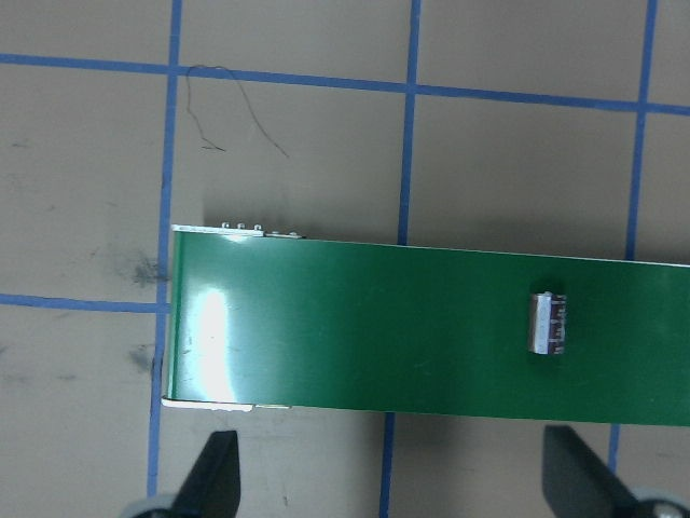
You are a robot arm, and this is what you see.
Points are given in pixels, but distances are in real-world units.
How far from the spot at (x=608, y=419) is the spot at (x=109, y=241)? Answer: Looks like 0.512 m.
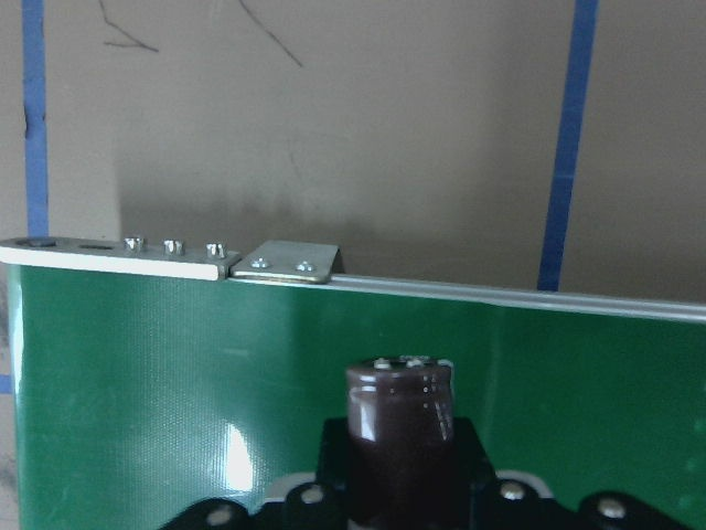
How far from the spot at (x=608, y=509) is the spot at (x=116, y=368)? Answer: Looks like 0.157 m.
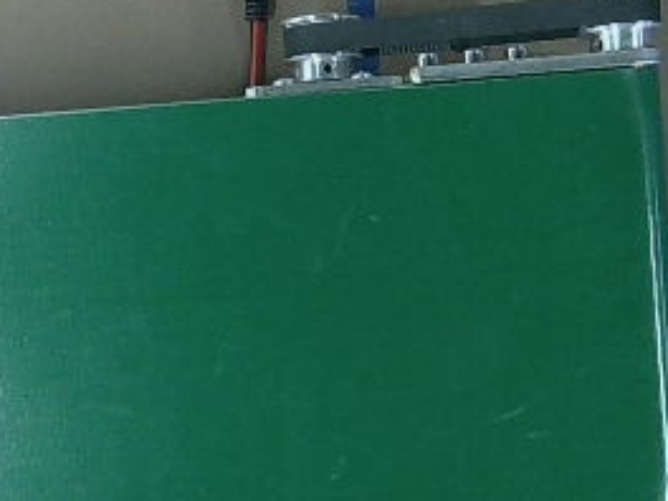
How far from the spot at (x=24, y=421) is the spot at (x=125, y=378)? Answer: Looks like 0.035 m.
